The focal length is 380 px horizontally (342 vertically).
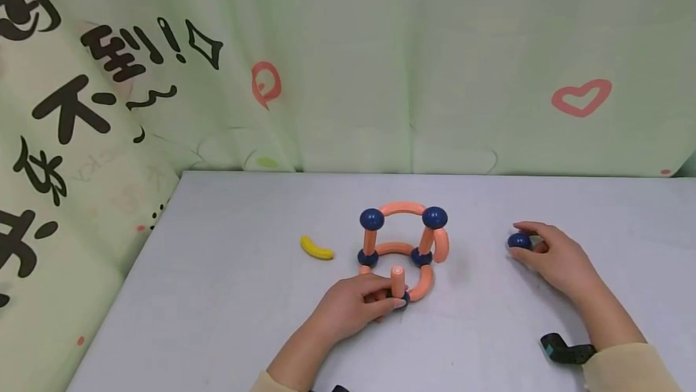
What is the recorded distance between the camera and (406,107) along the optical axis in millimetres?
637

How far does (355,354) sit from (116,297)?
0.419m

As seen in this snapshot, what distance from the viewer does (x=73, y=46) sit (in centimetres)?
51.9

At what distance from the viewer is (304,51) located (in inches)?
22.66

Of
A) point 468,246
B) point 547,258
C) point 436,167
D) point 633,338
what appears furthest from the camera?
point 436,167

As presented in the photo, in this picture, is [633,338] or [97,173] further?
[97,173]

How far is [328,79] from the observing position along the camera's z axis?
611 mm

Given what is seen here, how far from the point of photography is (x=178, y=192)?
2.539 feet

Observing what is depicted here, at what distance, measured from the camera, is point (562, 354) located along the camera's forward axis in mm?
518

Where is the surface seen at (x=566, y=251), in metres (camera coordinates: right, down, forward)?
(0.307, 0.085, 0.556)

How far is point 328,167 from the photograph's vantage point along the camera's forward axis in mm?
771

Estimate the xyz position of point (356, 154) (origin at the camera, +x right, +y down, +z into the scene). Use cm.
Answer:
(1.5, -9.1, 73.7)

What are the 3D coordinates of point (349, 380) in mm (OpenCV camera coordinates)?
(1, 270, 540)

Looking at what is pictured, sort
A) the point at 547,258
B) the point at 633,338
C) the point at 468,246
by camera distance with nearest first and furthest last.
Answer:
the point at 633,338 < the point at 547,258 < the point at 468,246

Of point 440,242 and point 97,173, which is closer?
point 440,242

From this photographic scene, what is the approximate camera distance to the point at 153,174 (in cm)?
71.0

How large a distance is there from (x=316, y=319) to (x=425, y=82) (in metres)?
0.423

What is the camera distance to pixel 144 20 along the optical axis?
0.543 metres

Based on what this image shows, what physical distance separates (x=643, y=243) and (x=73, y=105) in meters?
0.900

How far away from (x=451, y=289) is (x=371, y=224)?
184 millimetres

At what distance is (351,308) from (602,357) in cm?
30.4

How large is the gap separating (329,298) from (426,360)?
0.524 ft

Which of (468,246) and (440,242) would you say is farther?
(468,246)
